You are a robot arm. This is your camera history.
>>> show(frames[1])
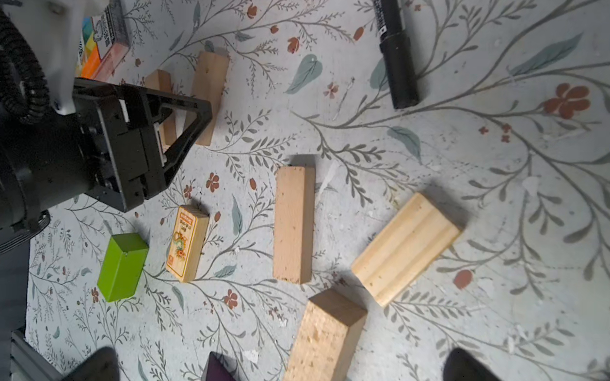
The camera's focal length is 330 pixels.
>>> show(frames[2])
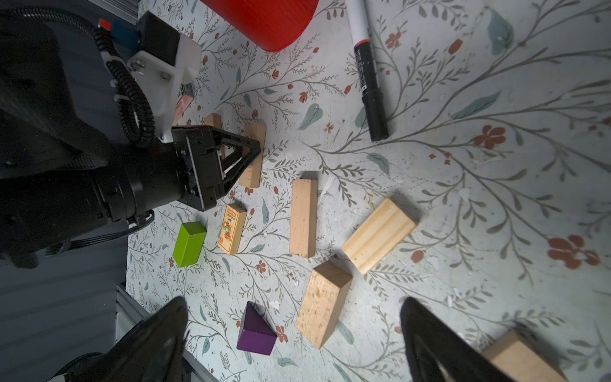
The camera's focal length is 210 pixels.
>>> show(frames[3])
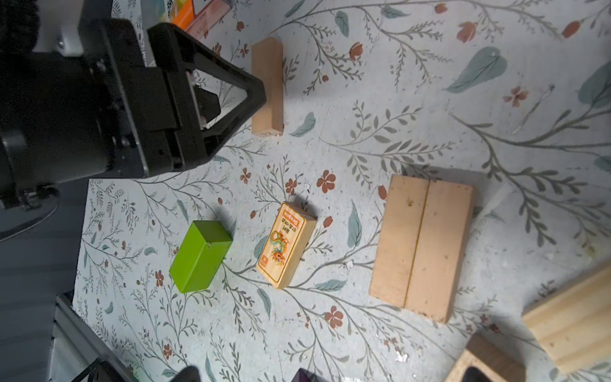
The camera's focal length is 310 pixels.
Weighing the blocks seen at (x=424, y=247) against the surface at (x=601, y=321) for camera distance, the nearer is the surface at (x=601, y=321).
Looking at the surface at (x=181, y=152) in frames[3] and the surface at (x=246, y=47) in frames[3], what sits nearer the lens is the surface at (x=181, y=152) in frames[3].
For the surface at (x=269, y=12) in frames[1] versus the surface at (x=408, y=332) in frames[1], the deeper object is the surface at (x=269, y=12) in frames[1].
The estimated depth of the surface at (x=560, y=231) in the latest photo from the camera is 14.8 centimetres.
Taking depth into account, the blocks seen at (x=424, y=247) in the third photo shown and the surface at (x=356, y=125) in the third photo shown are 9.8 centimetres apart.
